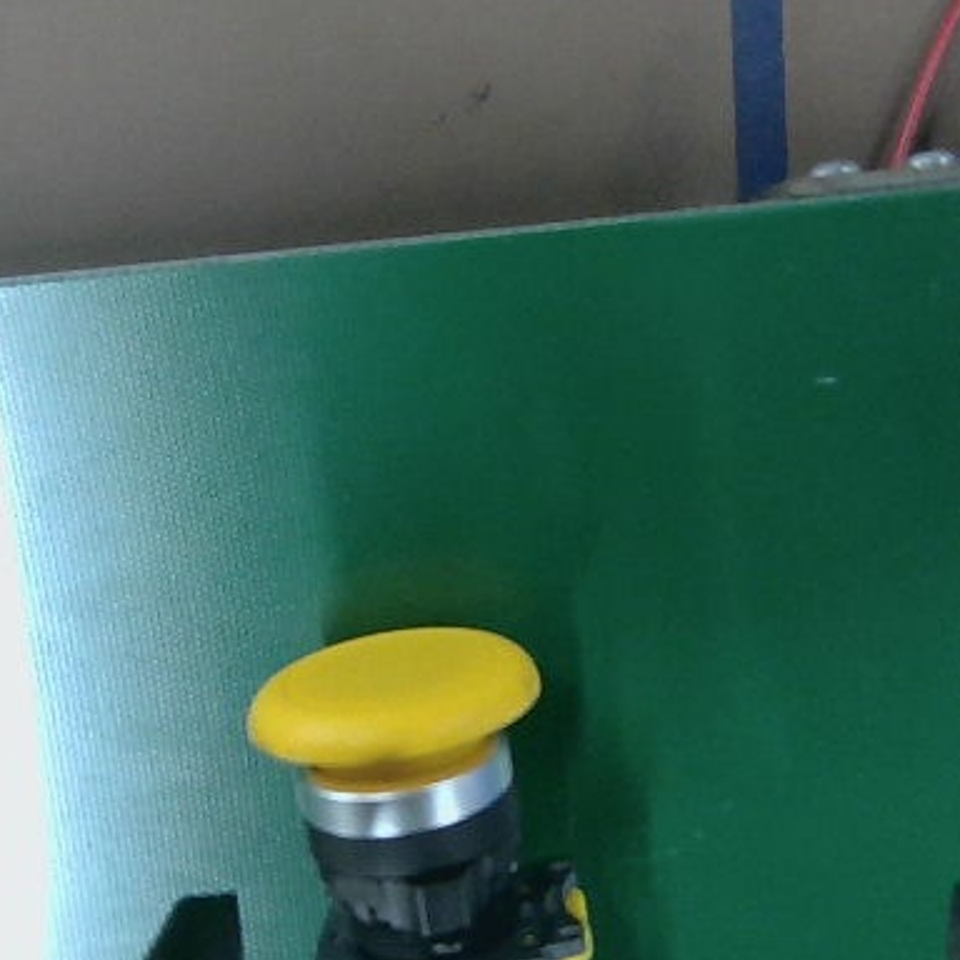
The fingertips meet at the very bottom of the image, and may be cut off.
<question>If the gripper were to line up with the yellow button, would it shift left or right?</question>
<answer>Left</answer>
<question>gripper cam: up or down to line up with the yellow button?</question>
<answer>Up</answer>
